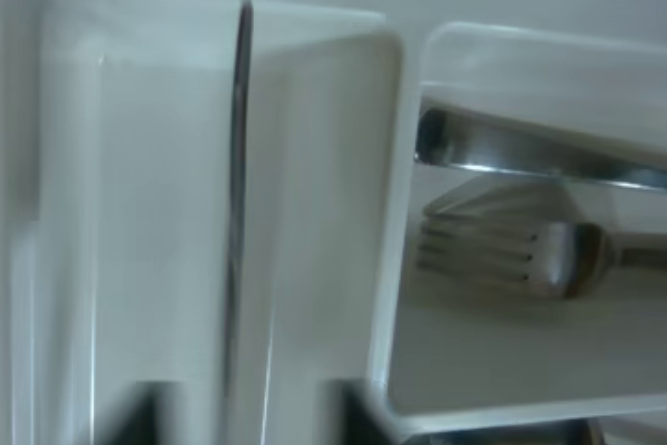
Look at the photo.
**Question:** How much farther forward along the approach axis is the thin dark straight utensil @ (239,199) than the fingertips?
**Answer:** Approximately 9.2 centimeters.

